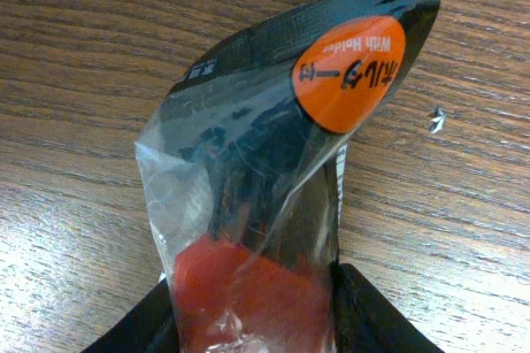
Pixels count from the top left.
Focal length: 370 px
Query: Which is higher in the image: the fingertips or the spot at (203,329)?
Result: the fingertips
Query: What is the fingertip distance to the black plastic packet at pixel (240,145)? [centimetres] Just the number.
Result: 4.2
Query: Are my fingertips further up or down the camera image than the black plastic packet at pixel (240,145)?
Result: down
